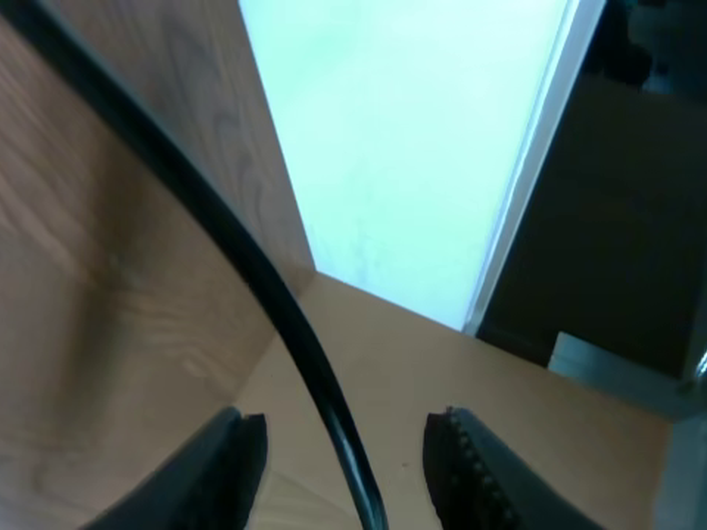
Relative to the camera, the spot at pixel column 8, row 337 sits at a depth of 445 millimetres.
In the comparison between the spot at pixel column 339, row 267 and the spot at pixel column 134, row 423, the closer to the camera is the spot at pixel column 134, row 423.
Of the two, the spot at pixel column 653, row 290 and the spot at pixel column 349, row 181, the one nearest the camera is the spot at pixel column 349, row 181.
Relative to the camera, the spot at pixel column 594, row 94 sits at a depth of 1200 millimetres.
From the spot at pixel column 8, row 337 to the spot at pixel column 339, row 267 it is 666 millimetres.
